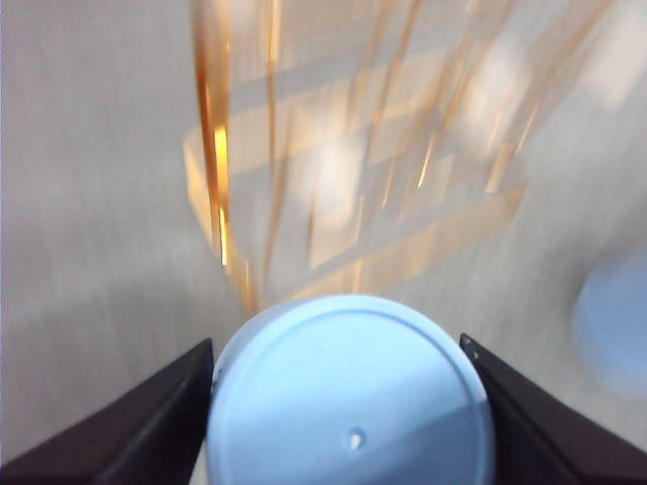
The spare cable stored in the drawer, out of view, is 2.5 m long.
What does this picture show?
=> A rounded light blue object sits between dark gripper fingers in the foreground, with a blurry, shiny gold-coloured rack on a grey surface behind it and another blue object at the right edge.
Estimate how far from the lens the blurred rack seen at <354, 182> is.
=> 34 centimetres.
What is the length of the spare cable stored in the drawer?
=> 2.5 m
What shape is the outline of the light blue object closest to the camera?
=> Round
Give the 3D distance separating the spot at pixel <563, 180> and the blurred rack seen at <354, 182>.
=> 18 centimetres.
